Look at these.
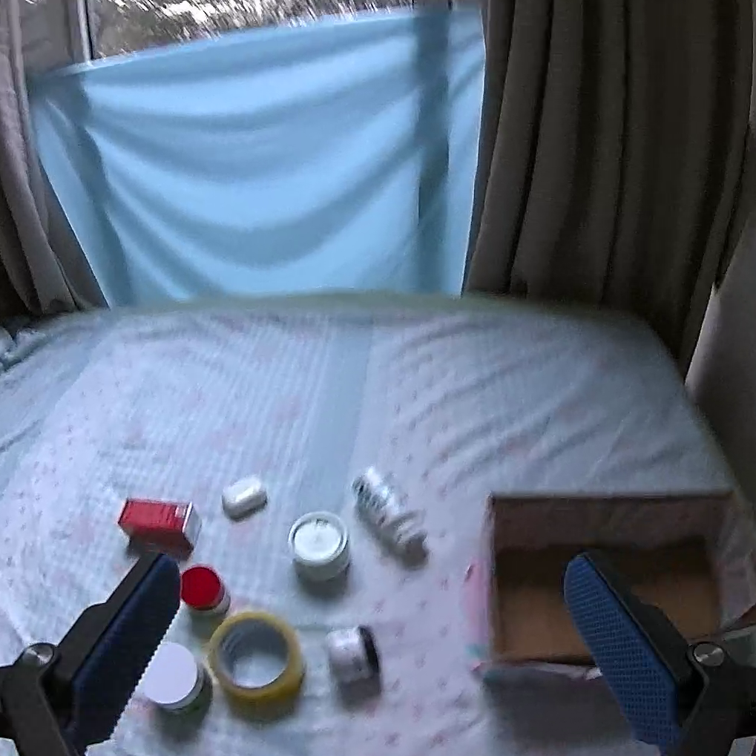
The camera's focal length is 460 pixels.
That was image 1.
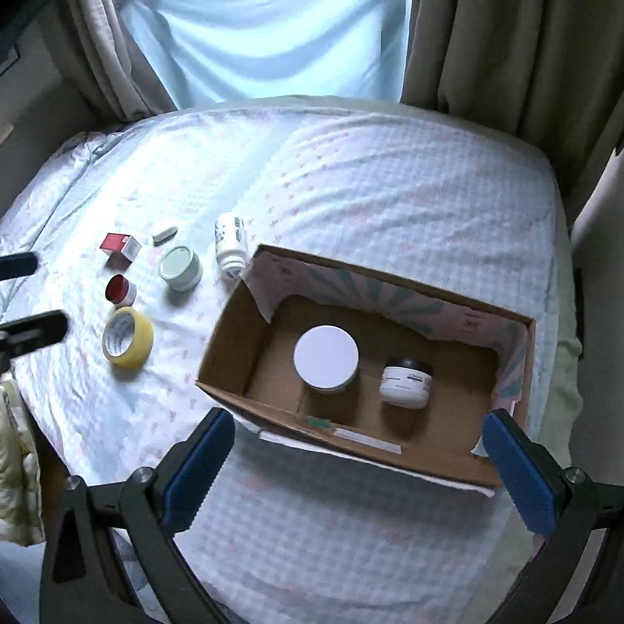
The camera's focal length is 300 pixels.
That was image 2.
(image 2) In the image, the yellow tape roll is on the left.
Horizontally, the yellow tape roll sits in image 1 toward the left.
